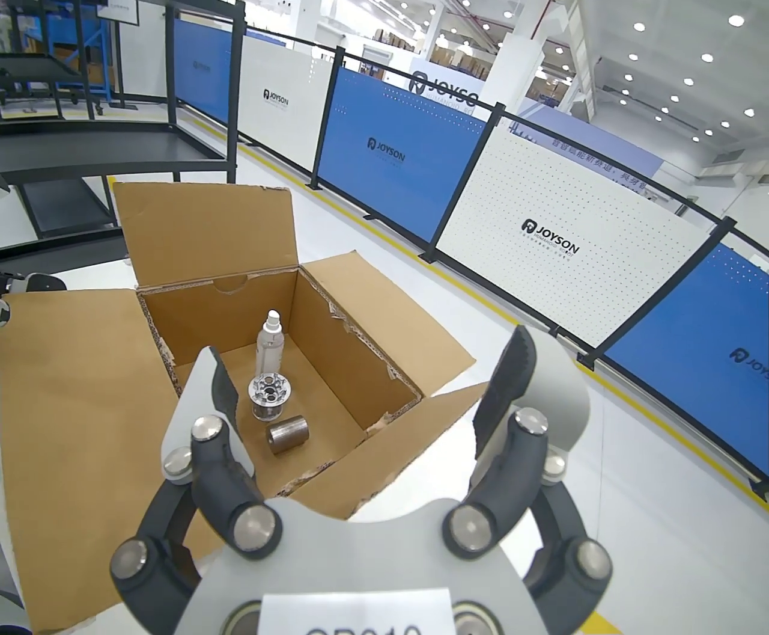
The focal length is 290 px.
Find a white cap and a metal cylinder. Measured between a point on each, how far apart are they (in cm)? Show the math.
White cap: pixel (276, 327), depth ≈ 39.0 cm
Metal cylinder: pixel (284, 435), depth ≈ 38.0 cm
Gap in the image plane ≈ 14.0 cm
Depth gap = 39.0 − 38.0 = 1.0 cm
Total distance = √(gap in the image plane² + depth gap²) = √(14.0² + 1.0²) = 14.0 cm
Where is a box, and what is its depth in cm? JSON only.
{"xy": [94, 369], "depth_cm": 25.2}
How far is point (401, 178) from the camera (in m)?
2.49
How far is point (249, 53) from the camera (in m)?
2.81
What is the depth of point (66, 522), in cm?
16.6
